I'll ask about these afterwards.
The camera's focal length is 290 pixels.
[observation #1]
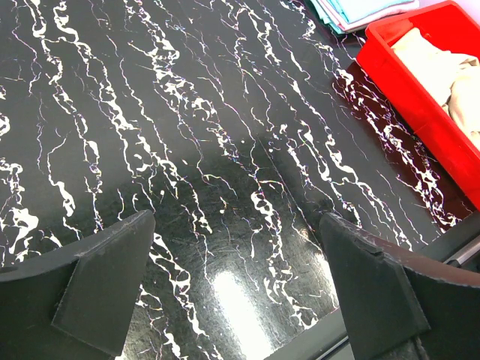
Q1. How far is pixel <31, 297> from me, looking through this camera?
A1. 63 mm

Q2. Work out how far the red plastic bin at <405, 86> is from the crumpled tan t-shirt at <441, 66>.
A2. 142 mm

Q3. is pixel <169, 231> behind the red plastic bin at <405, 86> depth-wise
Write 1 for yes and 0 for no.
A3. 0

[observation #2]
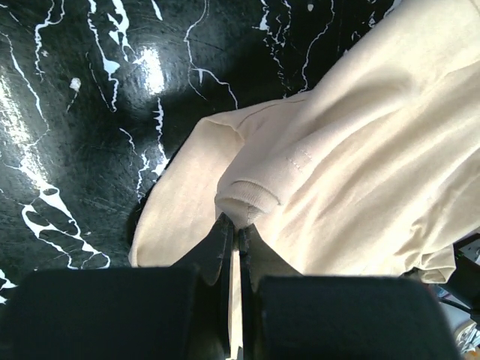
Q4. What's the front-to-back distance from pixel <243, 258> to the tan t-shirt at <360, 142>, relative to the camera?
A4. 156 mm

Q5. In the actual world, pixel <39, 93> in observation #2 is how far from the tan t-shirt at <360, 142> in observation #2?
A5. 227 mm

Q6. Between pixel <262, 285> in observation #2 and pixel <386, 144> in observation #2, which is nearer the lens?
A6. Pixel <262, 285> in observation #2

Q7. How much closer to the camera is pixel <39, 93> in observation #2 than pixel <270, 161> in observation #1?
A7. 329 mm

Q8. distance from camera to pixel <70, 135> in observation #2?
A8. 165 mm

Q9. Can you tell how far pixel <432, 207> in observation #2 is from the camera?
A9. 371 mm

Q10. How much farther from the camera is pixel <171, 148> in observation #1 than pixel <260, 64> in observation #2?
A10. 254 mm

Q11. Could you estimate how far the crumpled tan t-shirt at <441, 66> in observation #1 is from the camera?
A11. 603 mm

